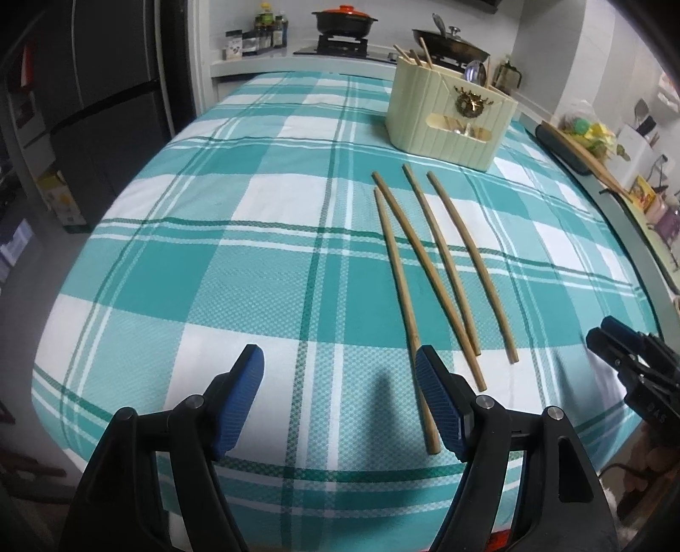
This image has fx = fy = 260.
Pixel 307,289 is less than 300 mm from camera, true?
Yes
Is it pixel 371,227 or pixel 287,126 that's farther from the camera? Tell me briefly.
The more distant is pixel 287,126.
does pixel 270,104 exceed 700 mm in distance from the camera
No
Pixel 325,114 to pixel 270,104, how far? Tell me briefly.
Around 117 mm, point to point.
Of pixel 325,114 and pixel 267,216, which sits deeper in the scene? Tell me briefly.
Pixel 325,114, I'd say.
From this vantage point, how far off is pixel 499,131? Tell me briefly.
Pixel 499,131 sits about 263 mm away.
